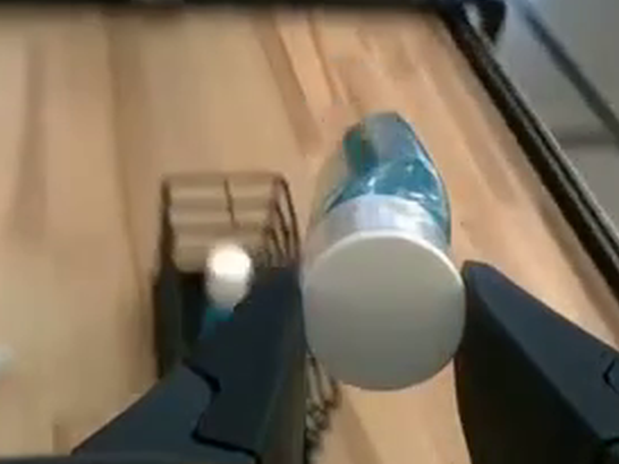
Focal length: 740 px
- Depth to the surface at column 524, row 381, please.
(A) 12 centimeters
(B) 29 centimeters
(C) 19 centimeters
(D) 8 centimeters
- D
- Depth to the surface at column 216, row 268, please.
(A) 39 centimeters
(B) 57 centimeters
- A
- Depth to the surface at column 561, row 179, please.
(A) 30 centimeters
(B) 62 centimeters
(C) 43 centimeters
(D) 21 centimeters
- B
